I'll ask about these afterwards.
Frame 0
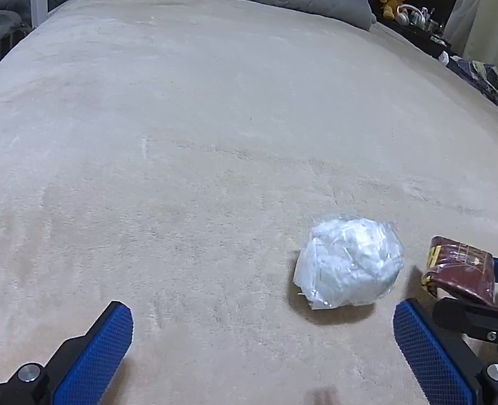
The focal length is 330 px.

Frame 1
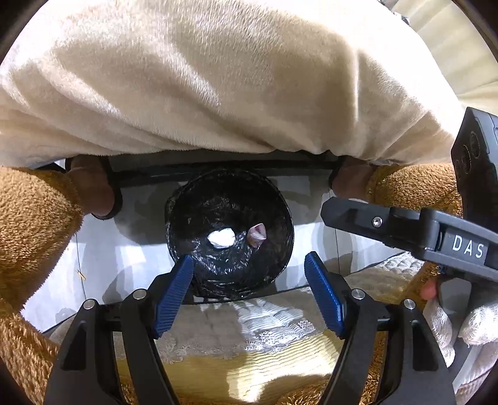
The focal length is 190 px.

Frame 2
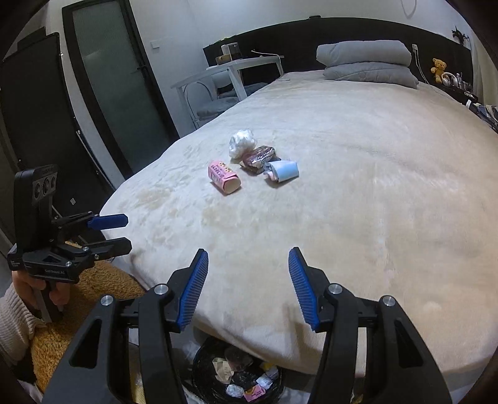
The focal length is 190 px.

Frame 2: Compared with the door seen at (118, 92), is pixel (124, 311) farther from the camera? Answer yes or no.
no
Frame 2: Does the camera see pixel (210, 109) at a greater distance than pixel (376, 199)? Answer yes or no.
yes
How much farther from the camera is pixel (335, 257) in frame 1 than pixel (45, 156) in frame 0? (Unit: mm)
365
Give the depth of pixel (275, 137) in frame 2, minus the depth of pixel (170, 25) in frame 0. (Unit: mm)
-135
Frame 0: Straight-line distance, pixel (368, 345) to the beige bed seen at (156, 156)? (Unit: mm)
185
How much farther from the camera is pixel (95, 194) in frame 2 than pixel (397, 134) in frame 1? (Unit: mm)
856
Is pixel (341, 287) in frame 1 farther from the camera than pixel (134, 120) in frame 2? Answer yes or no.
no
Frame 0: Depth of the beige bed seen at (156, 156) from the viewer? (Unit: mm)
226
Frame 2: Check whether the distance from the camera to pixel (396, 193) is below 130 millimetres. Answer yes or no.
no
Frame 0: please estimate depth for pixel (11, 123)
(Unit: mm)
220
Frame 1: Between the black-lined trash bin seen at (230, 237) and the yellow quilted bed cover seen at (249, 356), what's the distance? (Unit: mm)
309
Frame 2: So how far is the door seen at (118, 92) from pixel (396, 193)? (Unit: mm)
1785
